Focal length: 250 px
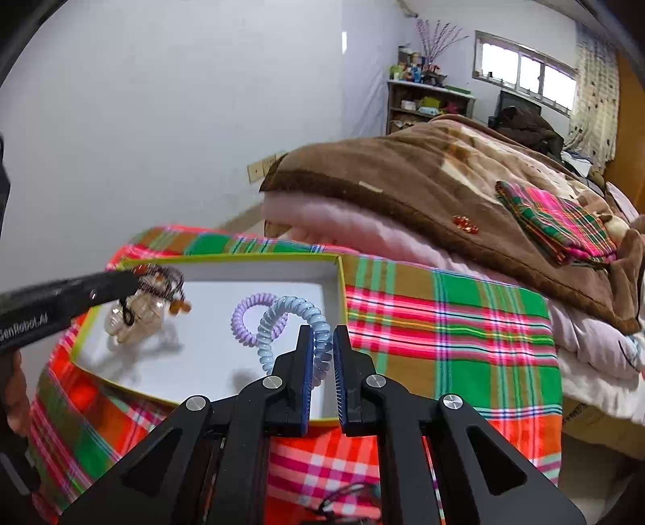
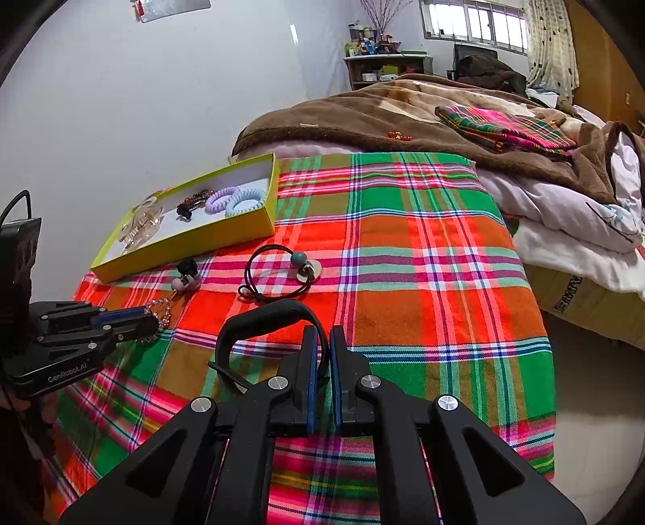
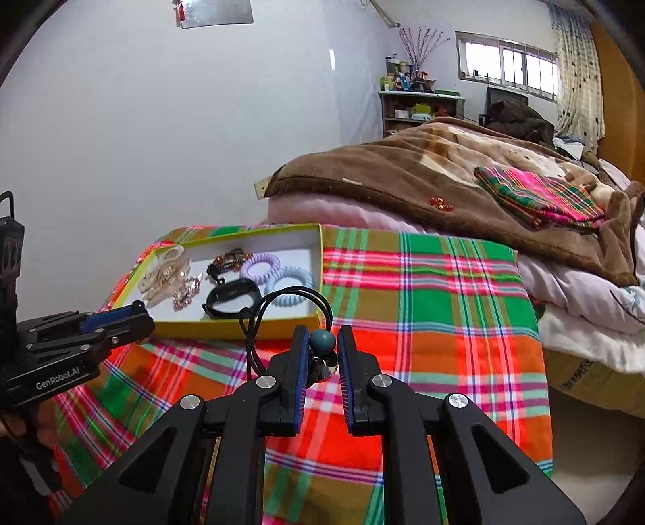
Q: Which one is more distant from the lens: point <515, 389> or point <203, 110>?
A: point <203, 110>
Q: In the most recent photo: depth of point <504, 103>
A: roughly 122.4cm
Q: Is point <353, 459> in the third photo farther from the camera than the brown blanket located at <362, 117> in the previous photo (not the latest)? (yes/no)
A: no
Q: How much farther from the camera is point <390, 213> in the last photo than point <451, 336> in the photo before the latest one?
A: 28.5cm
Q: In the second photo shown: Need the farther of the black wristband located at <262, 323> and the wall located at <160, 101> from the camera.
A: the wall
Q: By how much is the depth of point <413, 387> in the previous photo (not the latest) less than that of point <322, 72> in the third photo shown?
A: 107.3cm
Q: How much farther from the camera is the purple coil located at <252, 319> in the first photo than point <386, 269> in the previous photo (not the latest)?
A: 3.9cm
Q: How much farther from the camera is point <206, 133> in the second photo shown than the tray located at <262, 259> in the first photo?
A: 70.9cm
